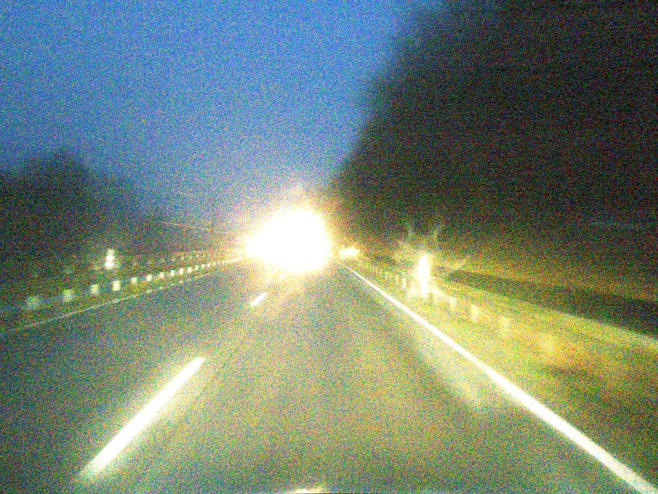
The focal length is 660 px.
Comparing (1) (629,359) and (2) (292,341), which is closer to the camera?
(1) (629,359)

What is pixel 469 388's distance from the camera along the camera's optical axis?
714cm

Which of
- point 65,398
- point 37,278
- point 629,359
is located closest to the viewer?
point 65,398

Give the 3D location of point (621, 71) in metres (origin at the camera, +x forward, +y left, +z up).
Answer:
(15.60, -6.90, 3.94)

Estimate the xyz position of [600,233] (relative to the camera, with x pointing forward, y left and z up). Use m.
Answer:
(12.70, -5.22, 0.24)

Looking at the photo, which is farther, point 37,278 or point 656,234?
point 37,278

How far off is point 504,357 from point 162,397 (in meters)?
4.64

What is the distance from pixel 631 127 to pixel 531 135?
4830 millimetres

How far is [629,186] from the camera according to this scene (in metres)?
14.3

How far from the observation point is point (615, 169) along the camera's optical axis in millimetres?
15067

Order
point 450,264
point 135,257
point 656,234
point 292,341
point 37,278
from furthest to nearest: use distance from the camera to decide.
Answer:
point 450,264
point 135,257
point 37,278
point 656,234
point 292,341

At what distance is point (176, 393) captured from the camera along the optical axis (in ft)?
21.8

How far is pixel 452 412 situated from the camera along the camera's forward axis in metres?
5.89

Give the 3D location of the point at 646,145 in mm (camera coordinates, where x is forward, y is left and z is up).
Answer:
(12977, -6236, 1904)

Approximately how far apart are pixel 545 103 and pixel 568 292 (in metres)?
9.16

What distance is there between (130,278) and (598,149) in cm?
1306

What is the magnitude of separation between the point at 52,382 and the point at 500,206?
18.5 metres

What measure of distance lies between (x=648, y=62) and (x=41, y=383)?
11561 mm

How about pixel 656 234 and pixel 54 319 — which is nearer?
pixel 656 234

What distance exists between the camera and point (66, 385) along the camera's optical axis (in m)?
6.77

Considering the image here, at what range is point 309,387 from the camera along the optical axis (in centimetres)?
686

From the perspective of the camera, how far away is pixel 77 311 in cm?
1389

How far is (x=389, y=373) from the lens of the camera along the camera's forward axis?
7.65 meters
